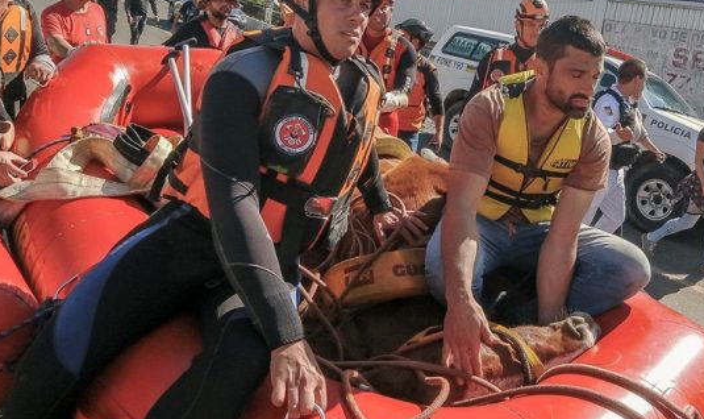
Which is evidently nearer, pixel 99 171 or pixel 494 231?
pixel 494 231

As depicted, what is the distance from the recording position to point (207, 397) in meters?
2.00

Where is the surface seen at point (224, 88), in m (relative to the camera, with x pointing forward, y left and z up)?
(2.09, 0.35, 0.33)

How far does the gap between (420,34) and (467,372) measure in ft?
19.6

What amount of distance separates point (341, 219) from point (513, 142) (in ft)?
2.54

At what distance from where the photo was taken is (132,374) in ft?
7.47

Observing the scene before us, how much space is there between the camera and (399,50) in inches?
262

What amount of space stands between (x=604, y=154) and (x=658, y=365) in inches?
35.4

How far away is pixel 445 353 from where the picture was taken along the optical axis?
2443 millimetres

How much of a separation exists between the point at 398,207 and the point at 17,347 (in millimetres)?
1565

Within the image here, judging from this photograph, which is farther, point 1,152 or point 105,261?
point 1,152

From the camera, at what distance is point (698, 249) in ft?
25.8

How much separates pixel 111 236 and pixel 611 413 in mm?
1981

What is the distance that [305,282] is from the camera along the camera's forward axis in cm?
287

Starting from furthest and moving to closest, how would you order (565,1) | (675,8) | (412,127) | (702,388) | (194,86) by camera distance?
(565,1) → (675,8) → (412,127) → (194,86) → (702,388)

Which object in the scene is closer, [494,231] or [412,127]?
[494,231]

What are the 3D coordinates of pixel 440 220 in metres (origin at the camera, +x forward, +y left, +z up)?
(2.97, -0.36, -0.05)

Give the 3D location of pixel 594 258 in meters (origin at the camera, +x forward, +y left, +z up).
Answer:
(2.85, -0.96, -0.20)

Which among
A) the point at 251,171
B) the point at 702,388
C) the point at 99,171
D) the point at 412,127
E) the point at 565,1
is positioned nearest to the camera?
the point at 251,171

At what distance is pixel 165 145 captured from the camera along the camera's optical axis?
363 cm

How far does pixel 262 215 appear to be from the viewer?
2.23m

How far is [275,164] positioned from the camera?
7.11 feet

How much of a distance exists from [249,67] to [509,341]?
125 centimetres
